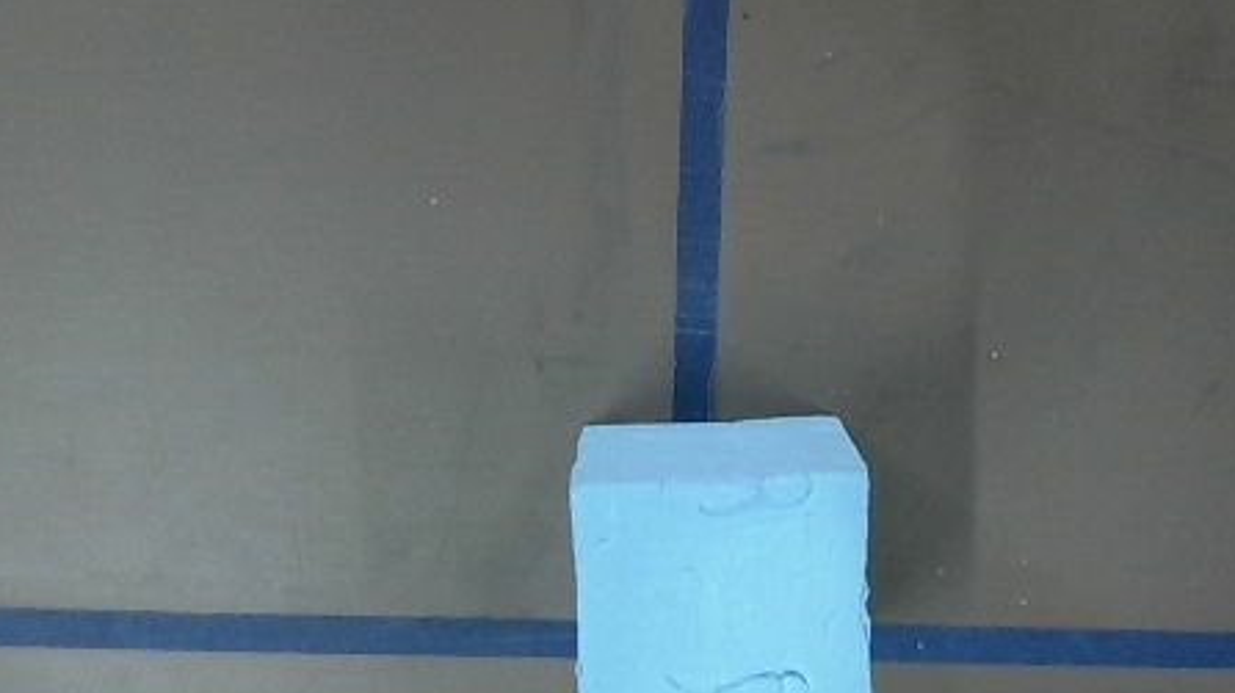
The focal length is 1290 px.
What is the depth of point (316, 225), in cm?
29.2
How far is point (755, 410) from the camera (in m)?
0.30
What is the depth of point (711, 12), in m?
0.28
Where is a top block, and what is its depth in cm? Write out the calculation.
Position in the image: (716, 531)
Edge pixels: (578, 598), (865, 588)
Apparent size = √((865 − 578)² + (598 − 588)²) = 287 px
Actual size ≈ 5.7 cm
Depth = focal length × actual size ÷ apparent size = 1290 × 5.7 ÷ 287 = 25.6 cm
